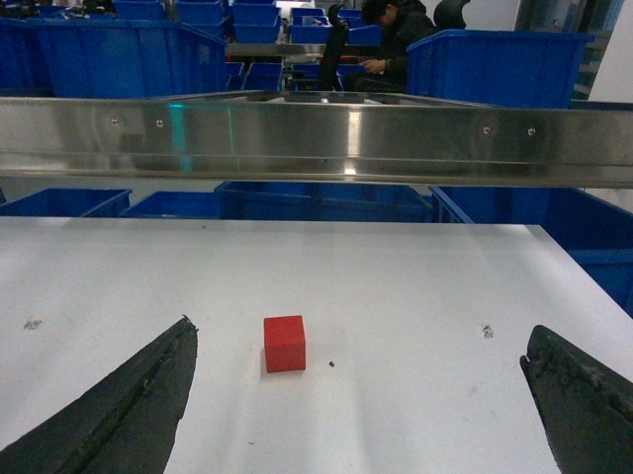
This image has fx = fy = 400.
Align with the bright-red magnetic block at (284, 338): left or right? left
what's the forward distance to the bright-red magnetic block at (284, 338) from the fingertips along the tool axis
Give it in cm. Leave out the unit. 17.9
